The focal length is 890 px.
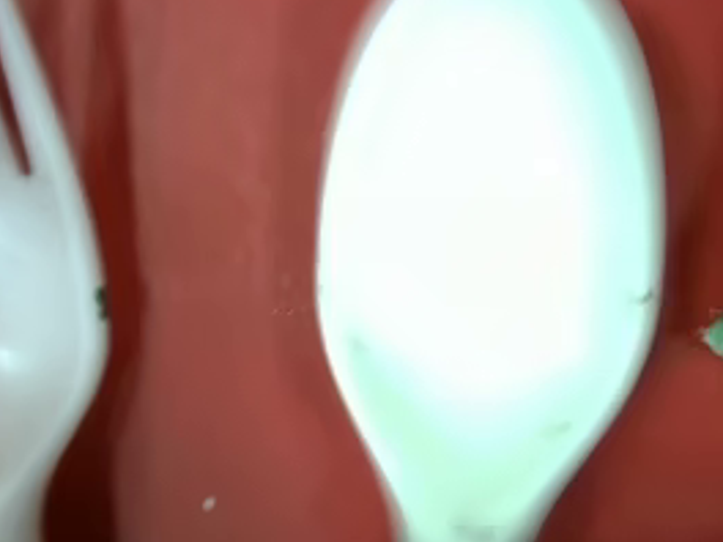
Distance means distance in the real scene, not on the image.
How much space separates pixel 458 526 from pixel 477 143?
0.136 ft

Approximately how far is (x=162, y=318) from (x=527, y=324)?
0.129 ft

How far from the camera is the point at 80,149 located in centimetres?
9.6

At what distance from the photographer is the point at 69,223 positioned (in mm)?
94

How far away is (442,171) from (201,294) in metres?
0.029

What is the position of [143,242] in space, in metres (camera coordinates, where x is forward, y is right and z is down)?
(0.097, -0.023, -0.003)

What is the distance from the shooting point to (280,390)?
0.323 feet

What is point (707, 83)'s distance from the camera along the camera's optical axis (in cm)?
8.7

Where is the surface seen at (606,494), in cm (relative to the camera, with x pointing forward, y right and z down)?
(9.6, 2.8, 2.5)

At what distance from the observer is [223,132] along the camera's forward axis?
94 millimetres

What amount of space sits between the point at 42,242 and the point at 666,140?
0.065 metres

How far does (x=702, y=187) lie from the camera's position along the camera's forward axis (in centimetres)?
8.9

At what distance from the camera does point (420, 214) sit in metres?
0.091

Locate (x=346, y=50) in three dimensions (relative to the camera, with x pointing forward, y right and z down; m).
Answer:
(0.091, -0.001, -0.022)

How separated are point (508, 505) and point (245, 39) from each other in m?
0.056

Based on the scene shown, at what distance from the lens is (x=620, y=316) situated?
0.297 feet

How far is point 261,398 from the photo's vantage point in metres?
0.099
